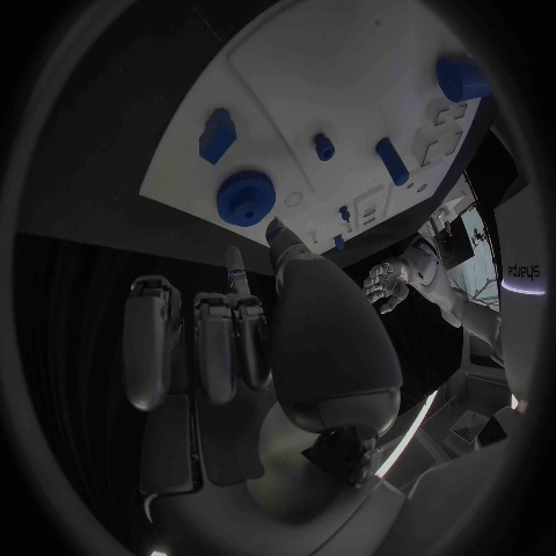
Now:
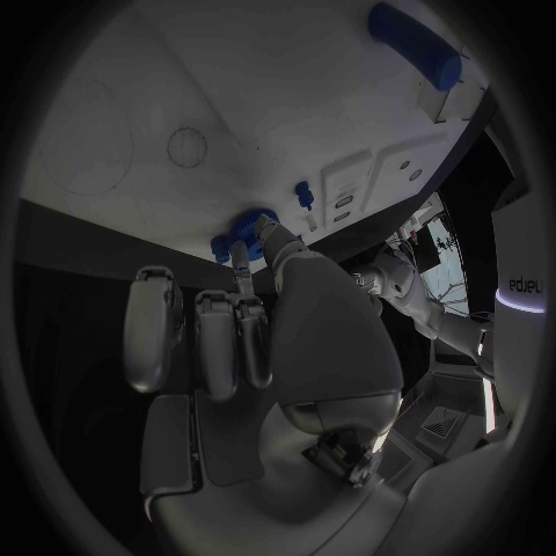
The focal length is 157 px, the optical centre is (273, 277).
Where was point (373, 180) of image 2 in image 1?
[388, 197]
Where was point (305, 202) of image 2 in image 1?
[345, 217]
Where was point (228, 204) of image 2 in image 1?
[303, 220]
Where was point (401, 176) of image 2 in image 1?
[410, 191]
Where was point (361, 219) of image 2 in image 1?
[385, 220]
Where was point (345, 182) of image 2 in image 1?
[369, 203]
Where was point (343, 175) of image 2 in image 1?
[367, 200]
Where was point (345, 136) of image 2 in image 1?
[367, 182]
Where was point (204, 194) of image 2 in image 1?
[293, 216]
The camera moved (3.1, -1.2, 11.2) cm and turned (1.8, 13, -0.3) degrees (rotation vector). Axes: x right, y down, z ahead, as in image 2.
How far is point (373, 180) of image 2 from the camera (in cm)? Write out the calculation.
Same point in image 1: (388, 197)
Lens distortion: too large to triangulate
Estimated depth: about 14.8 cm
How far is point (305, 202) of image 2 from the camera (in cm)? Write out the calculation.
Same point in image 1: (345, 217)
Lens distortion: too large to triangulate
Estimated depth: about 13.4 cm
